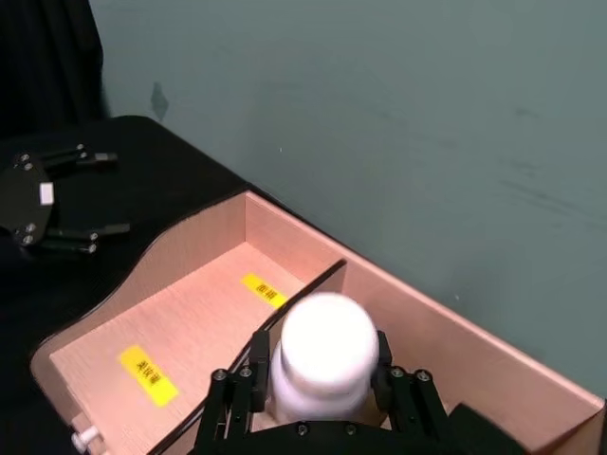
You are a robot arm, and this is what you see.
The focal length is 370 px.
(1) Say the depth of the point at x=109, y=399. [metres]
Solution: 0.222 metres
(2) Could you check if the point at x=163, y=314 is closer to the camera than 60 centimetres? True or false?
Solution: true
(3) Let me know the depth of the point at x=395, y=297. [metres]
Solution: 0.251 metres
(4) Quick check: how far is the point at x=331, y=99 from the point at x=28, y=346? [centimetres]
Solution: 38.9 centimetres
